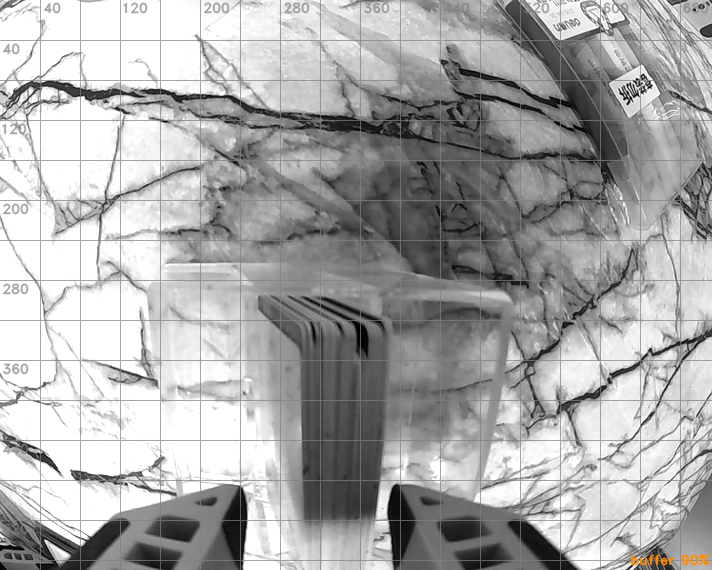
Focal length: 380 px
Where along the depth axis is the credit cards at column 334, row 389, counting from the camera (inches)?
3.1 in
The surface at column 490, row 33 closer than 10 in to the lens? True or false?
True
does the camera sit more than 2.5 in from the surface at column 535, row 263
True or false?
True
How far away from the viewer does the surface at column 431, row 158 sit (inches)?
5.5 in
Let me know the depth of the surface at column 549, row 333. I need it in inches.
5.8 in
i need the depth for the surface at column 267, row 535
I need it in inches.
6.5 in
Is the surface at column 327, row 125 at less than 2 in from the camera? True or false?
False
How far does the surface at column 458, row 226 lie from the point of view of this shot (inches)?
5.7 in
